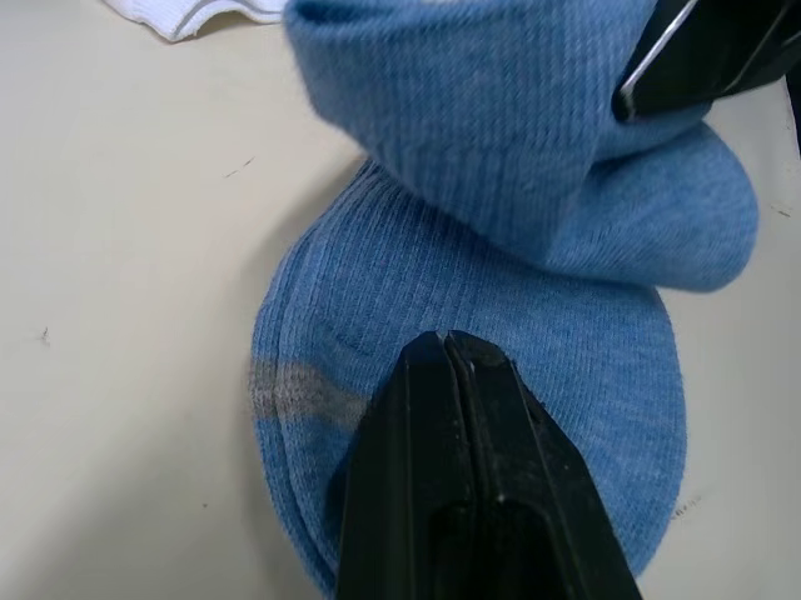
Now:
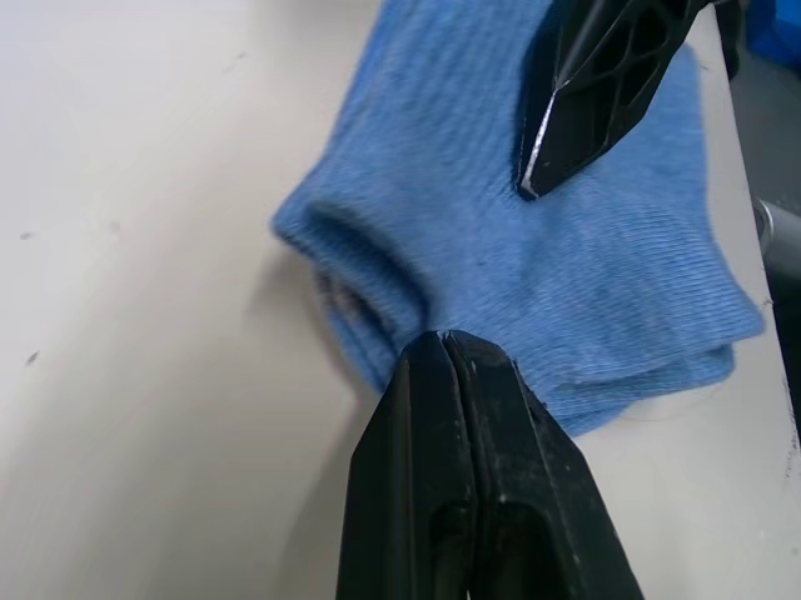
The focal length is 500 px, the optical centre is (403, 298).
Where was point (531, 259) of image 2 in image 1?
hidden
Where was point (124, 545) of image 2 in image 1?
out of view
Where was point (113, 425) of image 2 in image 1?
out of view
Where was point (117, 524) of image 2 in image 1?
out of view
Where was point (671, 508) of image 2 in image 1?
out of view
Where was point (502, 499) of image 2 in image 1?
on the gripper
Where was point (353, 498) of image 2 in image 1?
on the gripper
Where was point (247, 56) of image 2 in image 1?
[244, 163]
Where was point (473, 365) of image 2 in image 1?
on the gripper
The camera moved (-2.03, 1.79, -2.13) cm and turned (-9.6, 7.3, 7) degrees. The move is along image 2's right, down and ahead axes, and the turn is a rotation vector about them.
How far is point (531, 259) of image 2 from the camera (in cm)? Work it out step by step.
Same point in image 1: hidden, so can't triangulate
Depth: about 10.8 cm
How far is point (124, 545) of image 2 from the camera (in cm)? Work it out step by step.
Same point in image 1: out of view, so can't triangulate
Depth: about 8.0 cm
